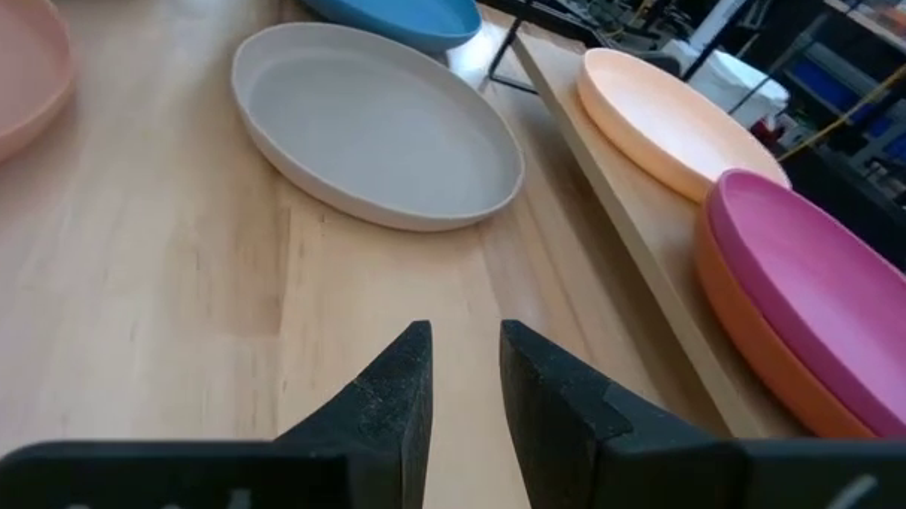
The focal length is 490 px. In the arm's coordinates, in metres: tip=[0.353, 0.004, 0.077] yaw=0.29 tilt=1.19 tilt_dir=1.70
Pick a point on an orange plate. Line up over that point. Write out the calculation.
Orange plate: at (758, 335)
Where the gripper would land: (359, 481)
Error right in the picture ≈ 0.141 m
Error up in the picture ≈ 0.053 m
Picture right, in the arm's axes = (cos(yaw), sin(yaw)) = (cos(0.29), sin(0.29)) = (0.958, 0.286)
Picture up, in the arm's axes = (-sin(yaw), cos(yaw)) = (-0.286, 0.958)
Move = error right × picture right + error up × picture up = 0.141 × (0.958, 0.286) + 0.053 × (-0.286, 0.958) = (0.120, 0.091) m
Target = tip + move = (0.353, 0.004) + (0.120, 0.091) = (0.473, 0.095) m
Length of the move = √(0.120² + 0.091²) = 0.151 m
Lined up already (within 0.02 m)? 0.151 ≥ 0.02, so no
